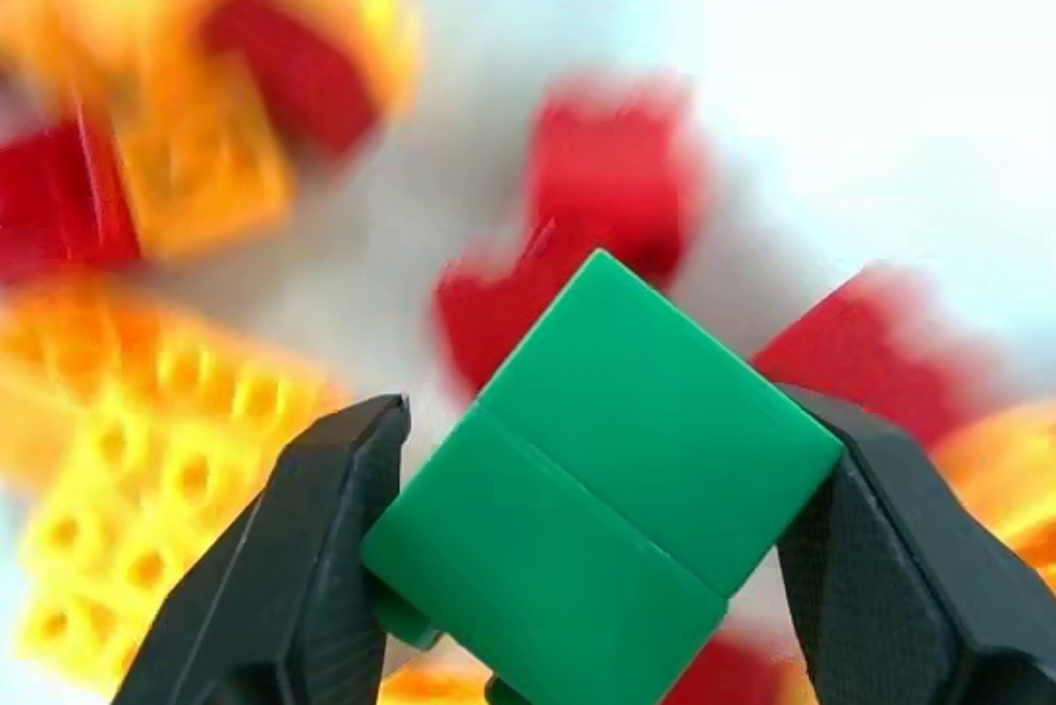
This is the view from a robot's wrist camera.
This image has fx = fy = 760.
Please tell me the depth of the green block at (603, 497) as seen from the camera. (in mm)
Approximately 77 millimetres

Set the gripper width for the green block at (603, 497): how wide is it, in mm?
Approximately 33 millimetres

